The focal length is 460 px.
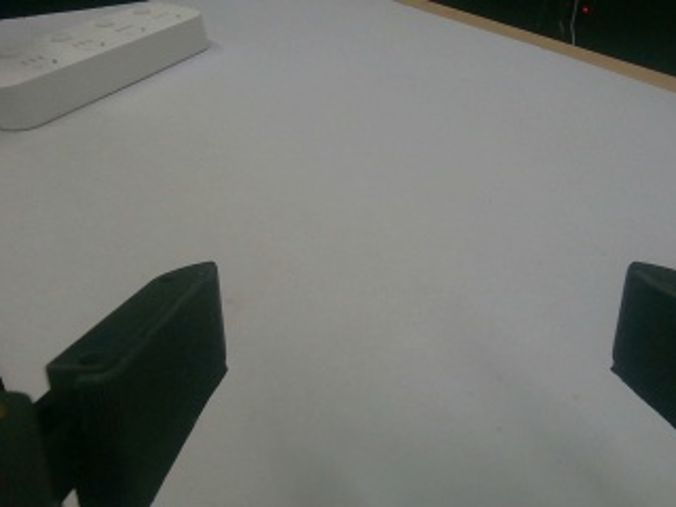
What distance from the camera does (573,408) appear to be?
0.562 feet

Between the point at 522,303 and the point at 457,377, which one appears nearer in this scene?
the point at 457,377

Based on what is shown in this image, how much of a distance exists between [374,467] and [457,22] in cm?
54.8

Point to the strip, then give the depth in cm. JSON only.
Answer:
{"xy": [79, 51], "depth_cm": 36.1}

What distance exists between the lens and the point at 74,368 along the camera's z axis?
6.1cm

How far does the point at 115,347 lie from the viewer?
65 millimetres

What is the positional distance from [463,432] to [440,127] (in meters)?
0.239

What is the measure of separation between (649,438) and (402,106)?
286 mm

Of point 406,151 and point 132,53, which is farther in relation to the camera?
point 132,53

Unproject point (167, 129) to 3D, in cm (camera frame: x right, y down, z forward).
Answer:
(-12.0, -8.7, 33.2)

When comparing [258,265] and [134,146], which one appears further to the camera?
[134,146]

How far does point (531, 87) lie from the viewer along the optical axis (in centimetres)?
40.4

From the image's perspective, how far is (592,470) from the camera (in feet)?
0.505

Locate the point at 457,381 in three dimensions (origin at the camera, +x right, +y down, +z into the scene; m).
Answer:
(0.048, 0.051, 0.181)

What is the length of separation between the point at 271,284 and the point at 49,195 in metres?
0.152

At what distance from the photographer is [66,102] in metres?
0.348

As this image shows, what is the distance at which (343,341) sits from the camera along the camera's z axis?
196 millimetres

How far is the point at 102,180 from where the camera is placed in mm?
285
